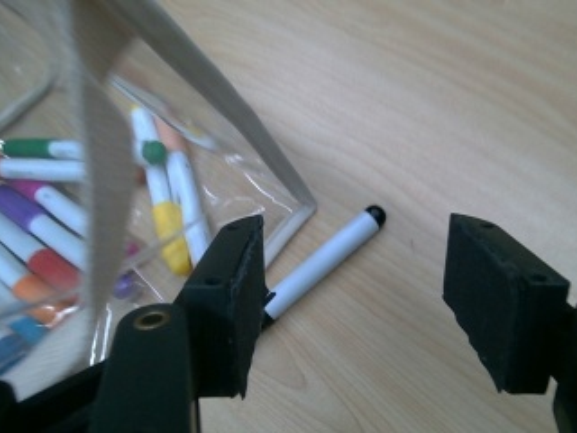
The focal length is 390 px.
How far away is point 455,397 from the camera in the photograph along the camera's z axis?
0.653 feet

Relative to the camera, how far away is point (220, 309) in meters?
0.072

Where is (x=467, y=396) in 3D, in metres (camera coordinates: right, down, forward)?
(0.094, 0.095, 0.198)

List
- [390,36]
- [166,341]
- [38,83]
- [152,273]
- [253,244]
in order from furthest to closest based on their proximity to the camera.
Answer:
[38,83], [390,36], [152,273], [253,244], [166,341]

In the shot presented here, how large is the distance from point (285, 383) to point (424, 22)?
269 millimetres

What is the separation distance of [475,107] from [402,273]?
0.411 feet

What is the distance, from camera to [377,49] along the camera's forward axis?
0.937 feet

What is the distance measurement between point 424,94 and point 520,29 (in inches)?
3.48

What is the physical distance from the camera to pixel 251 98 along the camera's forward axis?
0.960ft

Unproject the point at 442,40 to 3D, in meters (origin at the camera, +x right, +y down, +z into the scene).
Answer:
(0.113, -0.129, 0.277)

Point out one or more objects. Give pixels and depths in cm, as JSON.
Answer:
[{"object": "black-capped white marker", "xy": [323, 258], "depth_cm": 22.5}]

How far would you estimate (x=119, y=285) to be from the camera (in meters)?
0.257

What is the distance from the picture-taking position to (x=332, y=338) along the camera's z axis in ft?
0.729

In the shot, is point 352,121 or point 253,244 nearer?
point 253,244

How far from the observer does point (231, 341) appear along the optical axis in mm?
73

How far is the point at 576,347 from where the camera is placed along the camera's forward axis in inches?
2.43

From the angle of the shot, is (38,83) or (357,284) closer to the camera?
(357,284)

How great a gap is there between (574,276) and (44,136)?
0.376 metres
